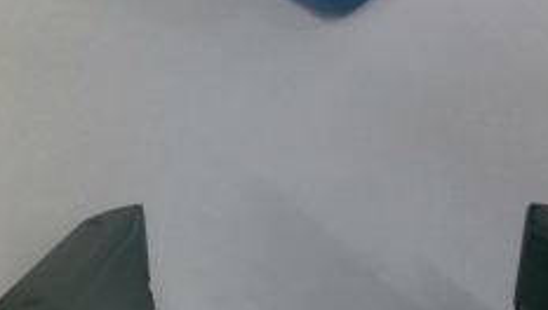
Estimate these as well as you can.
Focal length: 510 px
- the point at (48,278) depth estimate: 7 cm
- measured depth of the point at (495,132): 15 cm
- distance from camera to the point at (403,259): 13 cm
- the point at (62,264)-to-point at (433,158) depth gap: 7 cm
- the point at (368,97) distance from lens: 16 cm
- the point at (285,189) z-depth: 15 cm
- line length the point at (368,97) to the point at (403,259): 5 cm
